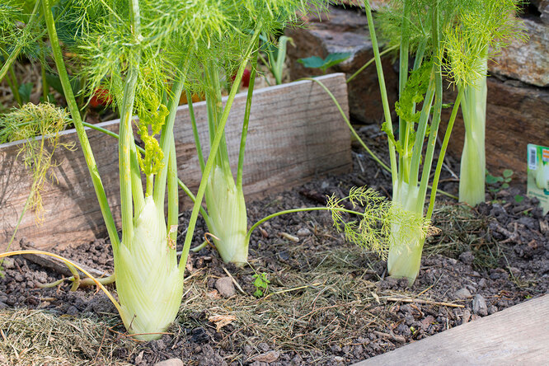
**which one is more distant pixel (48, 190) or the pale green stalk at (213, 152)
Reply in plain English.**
It's pixel (48, 190).

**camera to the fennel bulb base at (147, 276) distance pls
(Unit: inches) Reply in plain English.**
Maybe 28.4in.

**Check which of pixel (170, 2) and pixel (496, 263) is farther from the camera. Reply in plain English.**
Pixel (496, 263) sits farther back.

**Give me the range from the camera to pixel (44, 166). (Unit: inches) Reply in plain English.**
I'd say 34.3in.

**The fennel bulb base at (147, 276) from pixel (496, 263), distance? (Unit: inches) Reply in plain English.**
About 15.2in, straight-line.

